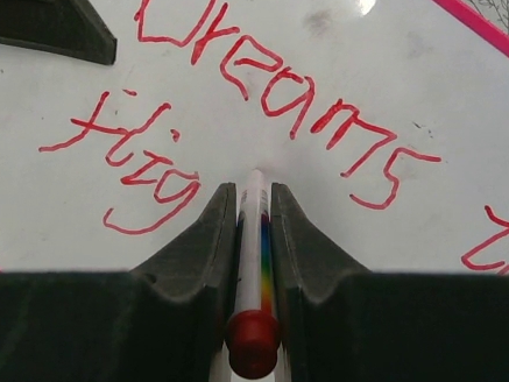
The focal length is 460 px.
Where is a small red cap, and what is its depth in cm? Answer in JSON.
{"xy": [253, 333], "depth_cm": 8.2}
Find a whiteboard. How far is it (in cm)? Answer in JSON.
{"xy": [287, 48], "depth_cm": 19.2}
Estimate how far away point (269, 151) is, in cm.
20.6
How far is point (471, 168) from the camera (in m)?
0.186
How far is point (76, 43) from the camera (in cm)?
20.9
